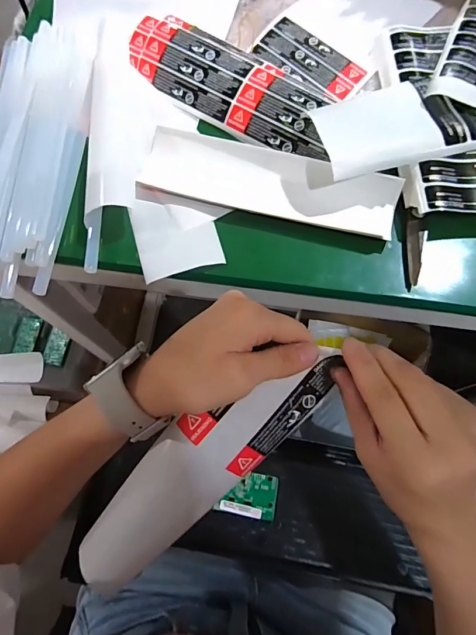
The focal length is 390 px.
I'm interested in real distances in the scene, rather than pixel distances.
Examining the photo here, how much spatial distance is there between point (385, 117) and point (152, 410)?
335 mm

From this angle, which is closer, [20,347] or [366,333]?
[20,347]

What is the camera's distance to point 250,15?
473 millimetres

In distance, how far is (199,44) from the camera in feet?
1.370

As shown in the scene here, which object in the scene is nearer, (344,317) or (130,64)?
(130,64)

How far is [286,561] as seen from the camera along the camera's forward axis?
17.44 inches

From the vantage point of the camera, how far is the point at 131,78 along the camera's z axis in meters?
0.418

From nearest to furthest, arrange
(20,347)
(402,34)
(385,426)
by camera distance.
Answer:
(385,426), (402,34), (20,347)

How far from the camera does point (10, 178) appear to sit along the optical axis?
37.6 cm

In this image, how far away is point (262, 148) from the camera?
408 mm

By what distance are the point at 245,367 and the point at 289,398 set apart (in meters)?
0.057

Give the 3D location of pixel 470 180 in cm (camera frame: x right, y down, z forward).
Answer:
(21.5, -12.7, 36.4)

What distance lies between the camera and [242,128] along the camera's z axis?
411 millimetres

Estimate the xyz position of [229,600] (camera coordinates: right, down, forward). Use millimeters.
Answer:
(-9, 297, 411)

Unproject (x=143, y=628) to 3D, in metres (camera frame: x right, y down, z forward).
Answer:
(-0.094, 0.308, 0.389)

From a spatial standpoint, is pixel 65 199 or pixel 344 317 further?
pixel 344 317

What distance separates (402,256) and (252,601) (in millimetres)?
381

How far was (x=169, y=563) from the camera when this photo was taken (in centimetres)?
43.3

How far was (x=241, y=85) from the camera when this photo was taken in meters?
0.406

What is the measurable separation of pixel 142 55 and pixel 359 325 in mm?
837

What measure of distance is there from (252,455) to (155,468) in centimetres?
6.8

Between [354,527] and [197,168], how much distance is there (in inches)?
17.29

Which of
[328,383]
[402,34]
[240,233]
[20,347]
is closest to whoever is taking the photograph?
[328,383]
